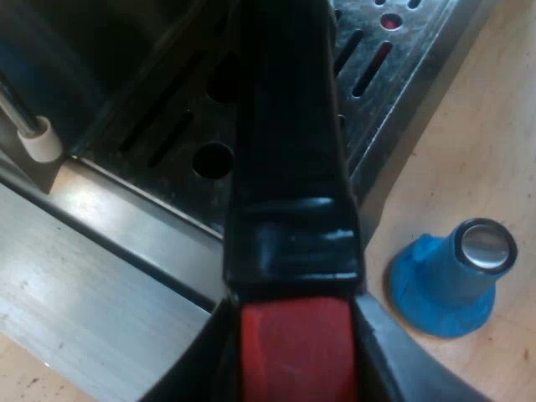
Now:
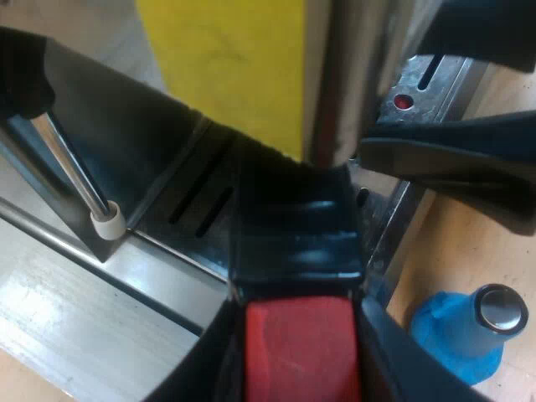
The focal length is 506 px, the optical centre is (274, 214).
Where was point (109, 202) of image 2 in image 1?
[37, 116]
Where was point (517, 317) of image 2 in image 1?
[505, 254]
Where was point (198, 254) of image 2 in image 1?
[150, 185]
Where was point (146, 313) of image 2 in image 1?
[91, 248]
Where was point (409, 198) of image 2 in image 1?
[390, 127]
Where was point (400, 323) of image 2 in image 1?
[381, 271]
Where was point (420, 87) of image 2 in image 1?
[410, 6]
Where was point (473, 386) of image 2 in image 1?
[459, 340]
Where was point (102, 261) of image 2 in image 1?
[45, 191]
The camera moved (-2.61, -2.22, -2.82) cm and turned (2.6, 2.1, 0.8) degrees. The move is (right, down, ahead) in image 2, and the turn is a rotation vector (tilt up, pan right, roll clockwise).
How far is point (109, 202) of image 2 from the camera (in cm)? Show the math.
In image 1: (37, 116)
Lens distortion: small
Without the rotation = (37, 116) rotated by (-2.6, -2.1, -0.8) degrees = (15, 142)
Shift in x = 15 - 109 = -94 px
Pixels from centre = 15 - 274 = -259 px
Depth = (focal length * move right - pixels from centre * move ahead) / shift = (506 * (-2.61) - (-259) * (-2.82)) / (-94) = (-1320.66 - 730.38) / (-94) = -2051.04 / (-94) = 21.8 cm
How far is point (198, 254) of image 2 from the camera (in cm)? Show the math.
In image 1: (150, 185)
Lens distortion: small
Without the rotation = (150, 185) rotated by (-2.6, -2.1, -0.8) degrees = (130, 210)
Shift in x = 130 - 198 = -68 px
Pixels from centre = 130 - 274 = -144 px
Depth = (focal length * move right - pixels from centre * move ahead) / shift = (506 * (-2.61) - (-144) * (-2.82)) / (-68) = (-1320.66 - 406.08) / (-68) = -1726.74 / (-68) = 25.4 cm
